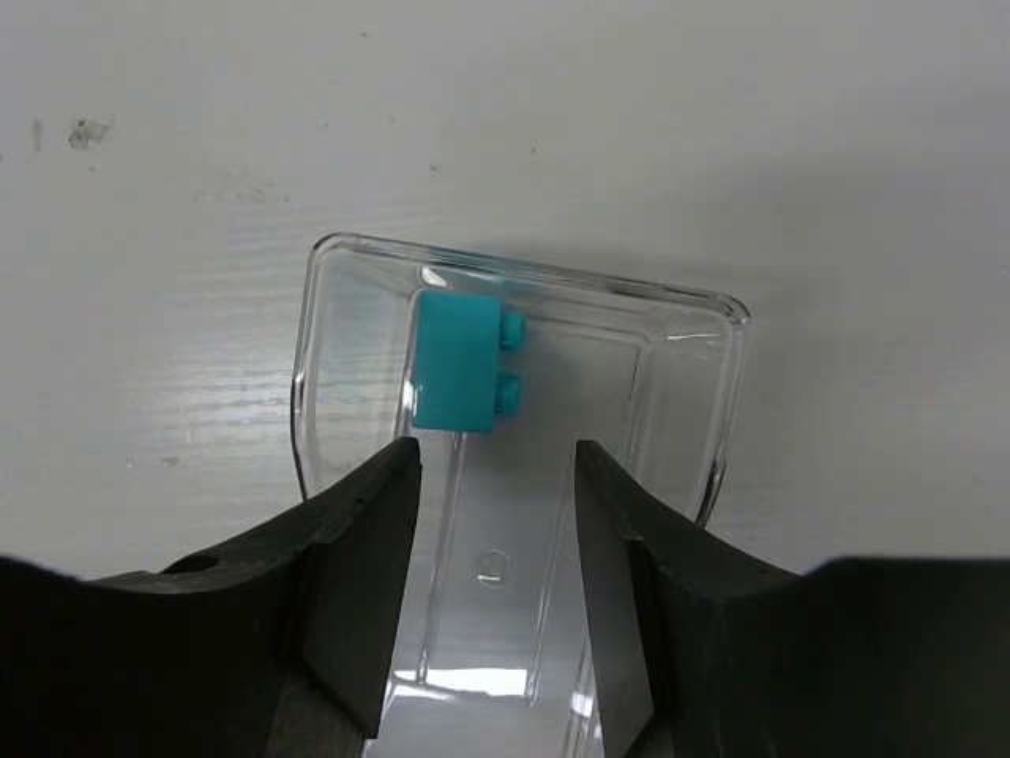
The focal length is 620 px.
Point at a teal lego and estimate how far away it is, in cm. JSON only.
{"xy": [458, 363], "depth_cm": 14.7}
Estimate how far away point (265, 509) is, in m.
0.18
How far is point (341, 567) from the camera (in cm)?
8.7
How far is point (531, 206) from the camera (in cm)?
17.1
